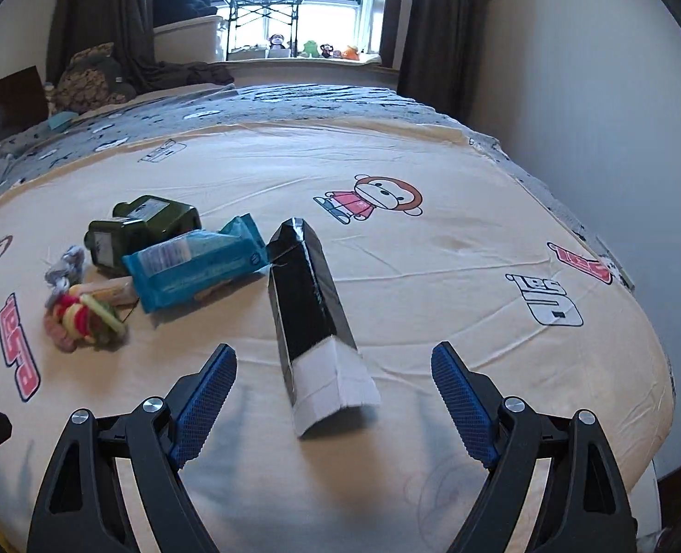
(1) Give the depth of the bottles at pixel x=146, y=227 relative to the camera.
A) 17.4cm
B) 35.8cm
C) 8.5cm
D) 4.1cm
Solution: A
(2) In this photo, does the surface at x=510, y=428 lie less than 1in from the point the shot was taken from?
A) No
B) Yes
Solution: A
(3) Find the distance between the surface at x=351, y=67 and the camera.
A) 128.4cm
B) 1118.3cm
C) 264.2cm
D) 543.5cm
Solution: A
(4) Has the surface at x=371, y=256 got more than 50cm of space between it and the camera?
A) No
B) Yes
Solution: A
